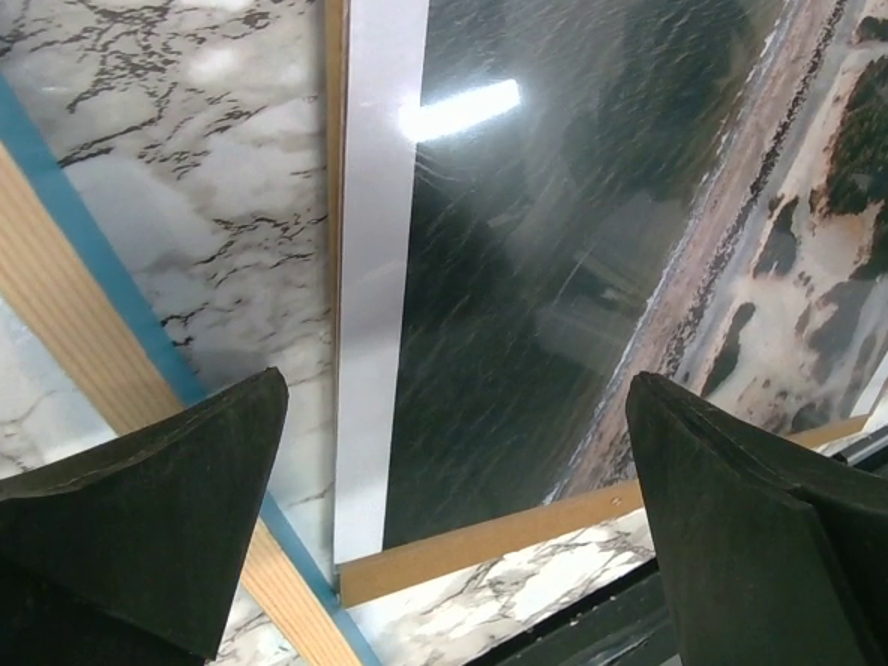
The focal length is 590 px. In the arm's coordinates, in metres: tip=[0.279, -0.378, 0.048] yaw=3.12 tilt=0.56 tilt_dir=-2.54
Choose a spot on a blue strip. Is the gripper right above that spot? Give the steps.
Blue strip: pixel (21, 137)
Where the gripper would land: (423, 339)
Gap right in the picture ≈ -0.073 m
Gap up in the picture ≈ 0.066 m
Picture right, in the arm's axes = (cos(yaw), sin(yaw)) = (cos(3.12), sin(3.12)) = (-1.000, 0.022)
Picture up, in the arm's axes = (-sin(yaw), cos(yaw)) = (-0.022, -1.000)
Move = gap right × picture right + gap up × picture up = -0.073 × (-1.000, 0.022) + 0.066 × (-0.022, -1.000) = (0.072, -0.068) m
Goal = tip + move = (0.279, -0.378) + (0.072, -0.068) = (0.351, -0.446) m
Distance to move = √(0.072² + (-0.068)²) = 0.099 m
Lined up (within 0.02 m)? 0.099 ≥ 0.02, so no
